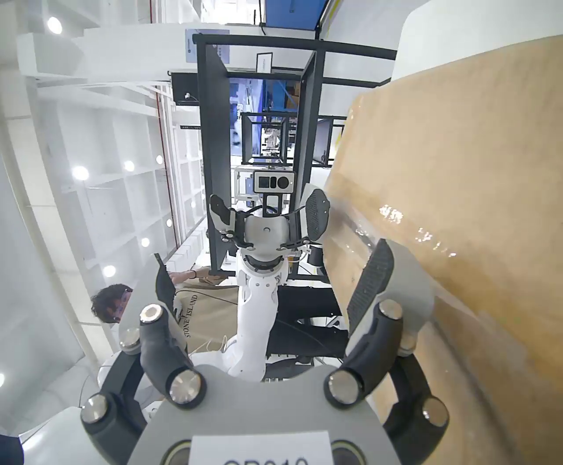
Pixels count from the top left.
Operator: If I'm looking through this camera, how far away is the surface at (108, 83)?
Options: 3.0 meters | 8.4 meters | 5.1 meters
Robot: 3.0 meters
Operator: How far is it from the surface at (142, 324) over to the surface at (124, 67)?
Options: 4.5 meters | 8.0 meters
Robot: 4.5 meters
Operator: What's the camera depth reading for the surface at (124, 67)?
Options: 1.2 meters | 4.7 meters | 1.9 meters | 3.0 meters
Robot: 3.0 meters
Operator: what depth is the surface at (102, 267) at
Options: 1.6 meters | 0.8 meters | 3.5 meters
Robot: 3.5 meters
Operator: Between the surface at (152, 182) and the surface at (142, 324), which is further from where the shot was taken?
Options: the surface at (152, 182) | the surface at (142, 324)
Robot: the surface at (152, 182)
Operator: I want to know how far the surface at (465, 83) is from the camera. Roughly is fine.
Robot: 0.1 meters
Operator: How far from the surface at (102, 267) is the surface at (152, 182)?
Options: 0.9 meters | 1.3 meters | 2.0 meters
Robot: 2.0 meters
